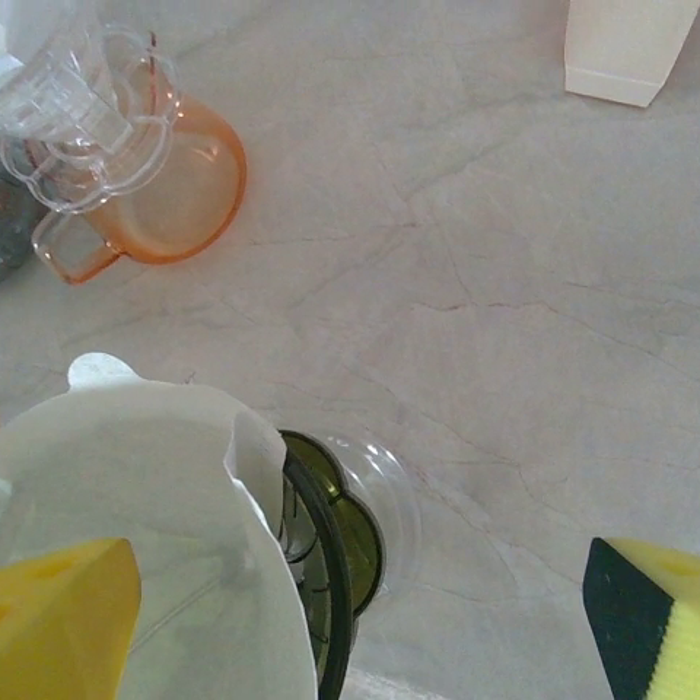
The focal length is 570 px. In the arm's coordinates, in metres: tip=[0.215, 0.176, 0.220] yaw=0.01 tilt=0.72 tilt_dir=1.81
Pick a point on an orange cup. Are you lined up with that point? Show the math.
Orange cup: pixel (178, 190)
Where the gripper would land if lowered vertically: (442, 514)
Offset right in the picture ≈ -0.159 m
Offset up in the picture ≈ 0.201 m
Picture right, in the arm's axes = (cos(yaw), sin(yaw)) = (cos(0.01), sin(0.01)) = (1.000, 0.010)
Picture up, in the arm's axes = (-sin(yaw), cos(yaw)) = (-0.010, 1.000)
Move = offset right · picture right + offset up · picture up = -0.159 · (1.000, 0.010) + 0.201 · (-0.010, 1.000) = (-0.161, 0.199) m
Target = tip + move = (0.215, 0.176) + (-0.161, 0.199) = (0.054, 0.375) m
Length of the move = √((-0.161)² + 0.199²) = 0.256 m
Lined up (within 0.02 m)? 0.256 ≥ 0.02, so no
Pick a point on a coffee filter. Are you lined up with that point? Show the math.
Coffee filter: pixel (127, 496)
Where the gripper would land if lowered vertically: (442, 514)
Offset right in the picture ≈ -0.073 m
Offset up in the picture ≈ 0.011 m
Picture right, in the arm's axes = (cos(yaw), sin(yaw)) = (cos(0.01), sin(0.01)) = (1.000, 0.010)
Picture up, in the arm's axes = (-sin(yaw), cos(yaw)) = (-0.010, 1.000)
Move = offset right · picture right + offset up · picture up = -0.073 · (1.000, 0.010) + 0.011 · (-0.010, 1.000) = (-0.073, 0.010) m
Target = tip + move = (0.215, 0.176) + (-0.073, 0.010) = (0.142, 0.186) m
Length of the move = √((-0.073)² + 0.010²) = 0.074 m
Lined up (within 0.02 m)? 0.074 ≥ 0.02, so no
